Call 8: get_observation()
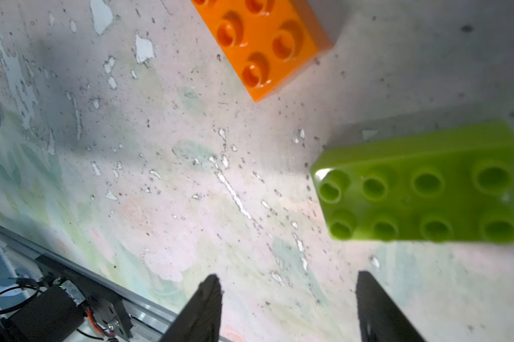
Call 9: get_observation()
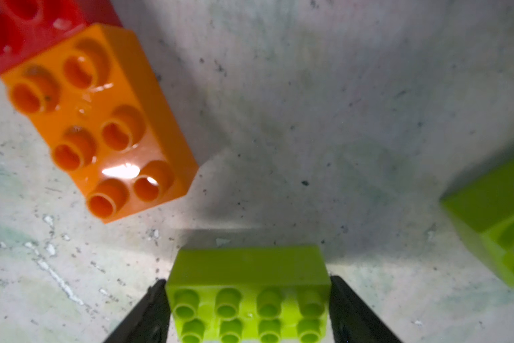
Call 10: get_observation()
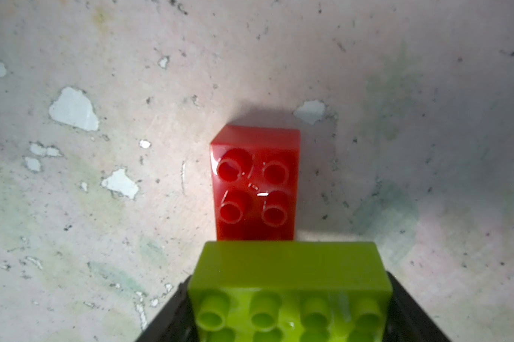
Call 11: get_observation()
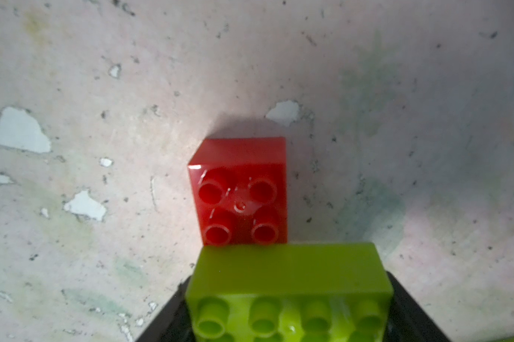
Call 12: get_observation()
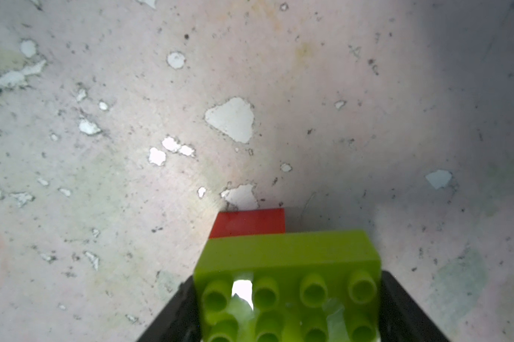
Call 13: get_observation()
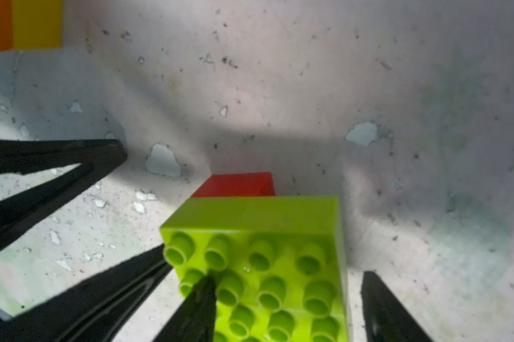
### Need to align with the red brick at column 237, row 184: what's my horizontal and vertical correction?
Left 0.8 inches / up 0.8 inches.

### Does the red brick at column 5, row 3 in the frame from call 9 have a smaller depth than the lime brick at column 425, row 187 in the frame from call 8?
Yes.

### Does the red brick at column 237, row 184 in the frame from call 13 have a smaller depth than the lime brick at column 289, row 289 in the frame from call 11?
No.

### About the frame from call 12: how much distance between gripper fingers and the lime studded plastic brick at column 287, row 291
0.5 inches.

